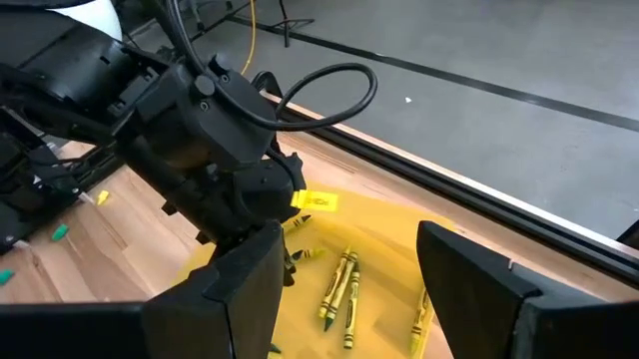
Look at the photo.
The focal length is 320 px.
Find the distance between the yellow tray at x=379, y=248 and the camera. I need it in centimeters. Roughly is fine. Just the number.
39
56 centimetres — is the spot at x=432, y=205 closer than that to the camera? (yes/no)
Yes
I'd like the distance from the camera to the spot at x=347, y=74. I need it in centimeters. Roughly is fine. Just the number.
205
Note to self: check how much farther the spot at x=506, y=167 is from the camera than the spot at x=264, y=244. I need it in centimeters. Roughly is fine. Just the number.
133
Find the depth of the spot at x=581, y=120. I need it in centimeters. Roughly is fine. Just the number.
150
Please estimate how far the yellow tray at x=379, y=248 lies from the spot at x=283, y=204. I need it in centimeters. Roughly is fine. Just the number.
17
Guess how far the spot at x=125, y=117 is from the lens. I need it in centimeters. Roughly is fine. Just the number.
20
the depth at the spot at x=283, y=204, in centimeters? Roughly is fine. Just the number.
27
